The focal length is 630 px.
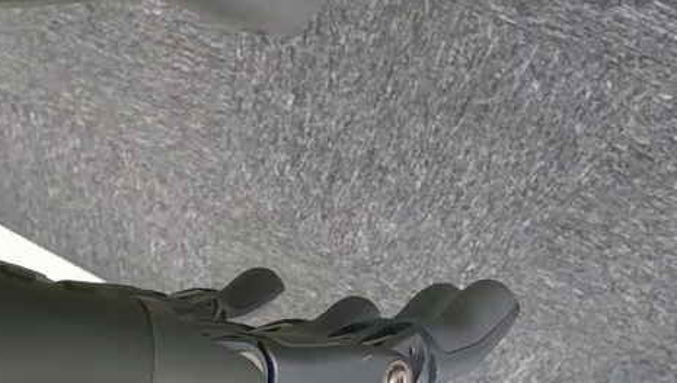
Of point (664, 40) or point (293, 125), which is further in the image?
point (293, 125)

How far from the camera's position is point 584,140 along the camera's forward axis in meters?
0.787

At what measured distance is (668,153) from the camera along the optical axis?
0.758 meters

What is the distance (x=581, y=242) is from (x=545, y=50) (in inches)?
12.13

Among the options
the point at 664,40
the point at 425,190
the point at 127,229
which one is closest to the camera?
the point at 664,40

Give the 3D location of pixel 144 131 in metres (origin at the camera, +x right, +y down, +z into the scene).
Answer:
(-0.332, -0.102, 1.083)

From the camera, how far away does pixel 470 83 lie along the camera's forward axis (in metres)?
0.794

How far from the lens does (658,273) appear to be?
34.74 inches

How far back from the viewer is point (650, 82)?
71.0 centimetres

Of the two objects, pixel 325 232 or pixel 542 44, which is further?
pixel 325 232

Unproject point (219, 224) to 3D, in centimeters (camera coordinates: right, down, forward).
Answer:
(-22.5, 6.4, 118.5)

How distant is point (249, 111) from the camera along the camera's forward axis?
3.156 feet

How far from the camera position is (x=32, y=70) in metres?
1.083

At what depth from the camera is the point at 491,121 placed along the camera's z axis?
819 mm

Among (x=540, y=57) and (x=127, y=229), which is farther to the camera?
(x=127, y=229)

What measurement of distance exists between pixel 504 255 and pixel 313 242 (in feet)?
1.103

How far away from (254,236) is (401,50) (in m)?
0.512

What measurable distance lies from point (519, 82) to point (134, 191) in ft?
2.520

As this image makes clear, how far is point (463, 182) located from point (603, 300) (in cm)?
29.6

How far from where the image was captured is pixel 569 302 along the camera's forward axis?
98.4cm

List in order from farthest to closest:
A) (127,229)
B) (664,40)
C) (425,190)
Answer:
(127,229) > (425,190) > (664,40)

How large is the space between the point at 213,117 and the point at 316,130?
17.8 cm

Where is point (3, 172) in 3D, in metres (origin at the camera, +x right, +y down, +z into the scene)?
(-0.722, -0.040, 1.349)
